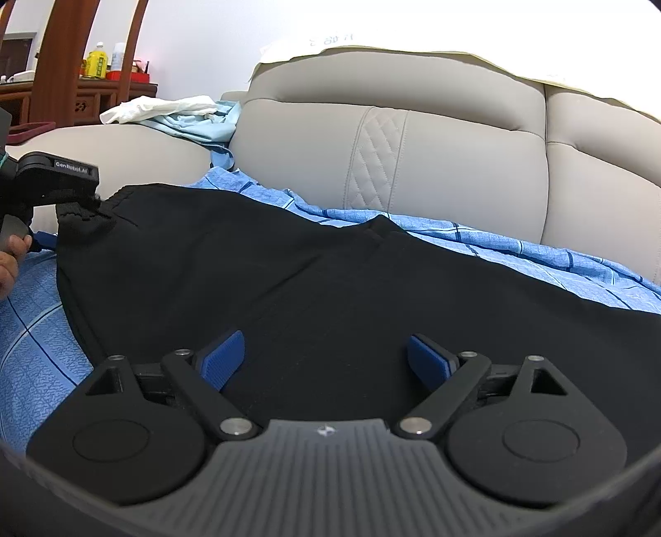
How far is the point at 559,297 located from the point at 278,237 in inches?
9.07

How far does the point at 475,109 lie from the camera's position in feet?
1.58

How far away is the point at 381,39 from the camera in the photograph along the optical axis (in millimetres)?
517

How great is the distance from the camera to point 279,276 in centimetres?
18.4

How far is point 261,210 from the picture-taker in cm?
28.2

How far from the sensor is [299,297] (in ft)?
0.55

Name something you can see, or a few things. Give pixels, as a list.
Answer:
- blue checked sheet (516, 252)

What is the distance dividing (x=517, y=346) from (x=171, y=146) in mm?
616

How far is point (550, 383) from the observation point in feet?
0.22

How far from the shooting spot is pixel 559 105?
0.43 meters

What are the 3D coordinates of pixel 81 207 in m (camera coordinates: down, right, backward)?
(-0.052, -0.230, -0.217)

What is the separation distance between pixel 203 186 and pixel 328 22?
551 mm

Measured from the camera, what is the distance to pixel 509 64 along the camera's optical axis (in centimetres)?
45.0

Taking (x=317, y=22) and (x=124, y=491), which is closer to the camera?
(x=124, y=491)

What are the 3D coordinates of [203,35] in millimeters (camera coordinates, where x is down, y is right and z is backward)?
(-875, -479, -876)

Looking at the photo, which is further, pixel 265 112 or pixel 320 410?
pixel 265 112

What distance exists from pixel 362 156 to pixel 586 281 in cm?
41.0
